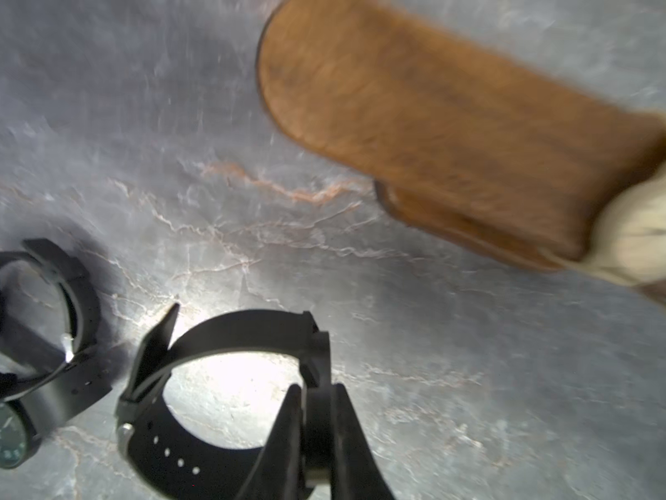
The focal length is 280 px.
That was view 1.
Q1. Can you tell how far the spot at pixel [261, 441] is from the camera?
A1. 16.9 cm from the camera.

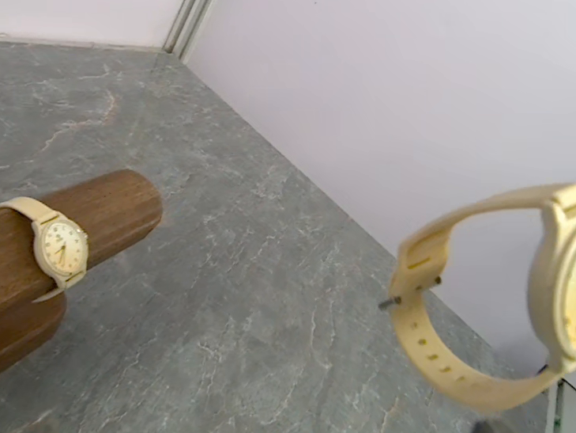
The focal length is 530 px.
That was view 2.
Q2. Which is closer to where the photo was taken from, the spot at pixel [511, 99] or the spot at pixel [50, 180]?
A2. Pretty sure it's the spot at pixel [50, 180].

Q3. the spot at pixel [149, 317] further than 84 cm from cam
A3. No.

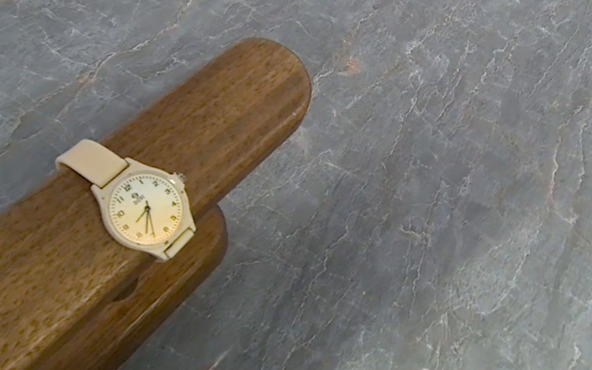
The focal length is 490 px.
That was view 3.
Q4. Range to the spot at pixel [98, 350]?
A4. The camera is 25.1 cm from the spot at pixel [98, 350].

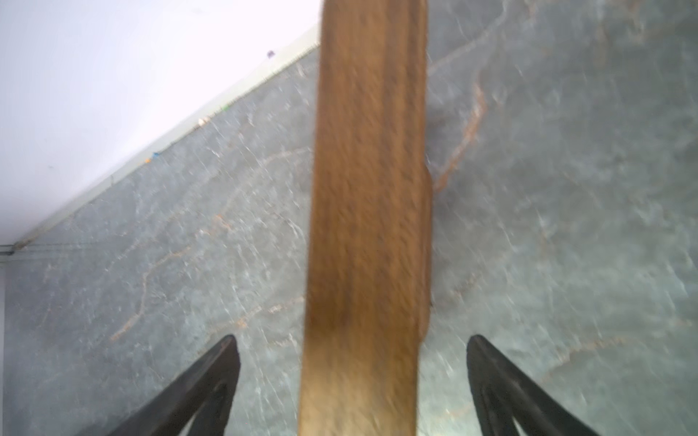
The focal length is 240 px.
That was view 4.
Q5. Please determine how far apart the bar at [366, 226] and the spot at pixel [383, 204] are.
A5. They're about 1.1 cm apart.

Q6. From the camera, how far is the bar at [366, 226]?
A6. I'd estimate 9.6 cm.

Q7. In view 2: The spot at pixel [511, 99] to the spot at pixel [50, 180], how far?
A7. 56.0 cm

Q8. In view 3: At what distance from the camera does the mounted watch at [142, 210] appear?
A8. Its depth is about 21.3 cm.

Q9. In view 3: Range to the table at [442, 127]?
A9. It's about 35.7 cm away.

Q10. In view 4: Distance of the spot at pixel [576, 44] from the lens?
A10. Roughly 14.3 cm from the viewpoint.

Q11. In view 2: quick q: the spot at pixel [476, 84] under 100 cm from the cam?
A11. Yes.

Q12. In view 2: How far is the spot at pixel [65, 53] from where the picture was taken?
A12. About 65.6 cm.

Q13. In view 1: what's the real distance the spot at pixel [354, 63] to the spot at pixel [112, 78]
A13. I'd say 16.3 cm.

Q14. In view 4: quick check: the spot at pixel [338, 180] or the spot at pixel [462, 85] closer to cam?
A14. It's the spot at pixel [338, 180].

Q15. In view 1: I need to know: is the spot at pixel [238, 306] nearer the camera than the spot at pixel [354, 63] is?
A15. No.

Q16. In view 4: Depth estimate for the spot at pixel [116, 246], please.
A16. That's 32.8 cm.

